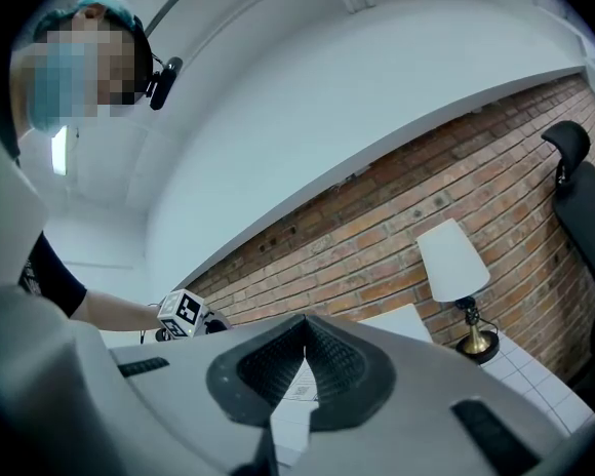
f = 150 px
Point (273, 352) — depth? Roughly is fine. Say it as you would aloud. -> Three inches
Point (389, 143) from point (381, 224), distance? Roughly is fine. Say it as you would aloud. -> Eleven inches
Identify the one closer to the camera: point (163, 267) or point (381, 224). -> Point (381, 224)
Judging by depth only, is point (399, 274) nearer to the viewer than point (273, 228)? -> Yes
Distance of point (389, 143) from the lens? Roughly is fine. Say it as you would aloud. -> Sixteen inches
